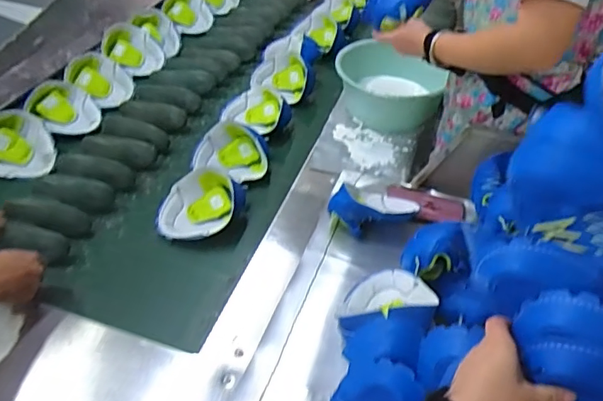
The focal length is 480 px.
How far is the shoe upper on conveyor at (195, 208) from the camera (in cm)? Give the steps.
Endpoints: (159, 208), (243, 208)
Real size: about 17.6 cm
Size in the image = 243 - 159 = 84 px
Distance from the camera = focal length * real size / size in the image = 480 * 17.6 / 84 = 100.6 cm
